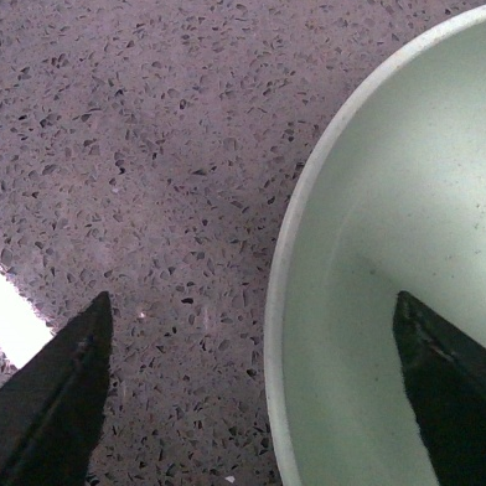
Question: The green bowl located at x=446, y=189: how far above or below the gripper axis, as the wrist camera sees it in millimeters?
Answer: up: 5

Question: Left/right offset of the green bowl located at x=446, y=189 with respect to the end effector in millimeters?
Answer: right: 57

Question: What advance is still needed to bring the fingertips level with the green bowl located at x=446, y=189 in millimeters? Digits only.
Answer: 39

